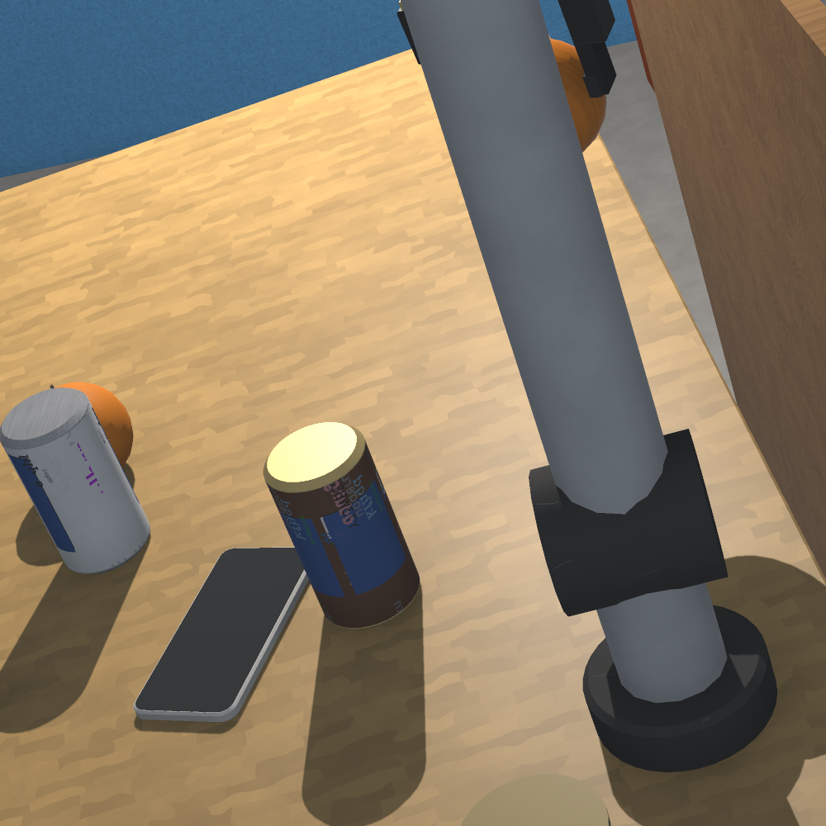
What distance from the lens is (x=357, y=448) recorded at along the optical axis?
1179 mm

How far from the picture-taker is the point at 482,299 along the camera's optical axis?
1.51 metres

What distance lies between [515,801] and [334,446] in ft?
0.82

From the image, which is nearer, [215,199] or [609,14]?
[609,14]

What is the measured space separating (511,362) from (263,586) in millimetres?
269

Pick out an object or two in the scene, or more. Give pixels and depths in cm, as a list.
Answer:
- can [74, 480]: 132.2 cm

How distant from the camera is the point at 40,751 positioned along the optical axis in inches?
48.54

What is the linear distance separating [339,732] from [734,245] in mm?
799

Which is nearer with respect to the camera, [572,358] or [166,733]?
[572,358]

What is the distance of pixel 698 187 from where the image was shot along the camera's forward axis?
75.50 inches

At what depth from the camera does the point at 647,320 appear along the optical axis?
1417 millimetres

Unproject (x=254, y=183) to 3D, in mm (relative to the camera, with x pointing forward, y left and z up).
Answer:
(1800, 147, 212)

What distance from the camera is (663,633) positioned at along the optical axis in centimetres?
102.0

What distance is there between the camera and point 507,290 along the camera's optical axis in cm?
93.0

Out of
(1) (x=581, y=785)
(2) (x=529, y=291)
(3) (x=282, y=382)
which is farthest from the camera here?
(3) (x=282, y=382)

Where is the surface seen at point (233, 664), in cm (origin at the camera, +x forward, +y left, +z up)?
(123.0, 11.4, -15.9)

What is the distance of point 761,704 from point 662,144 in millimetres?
2565

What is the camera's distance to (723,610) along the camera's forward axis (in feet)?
3.59
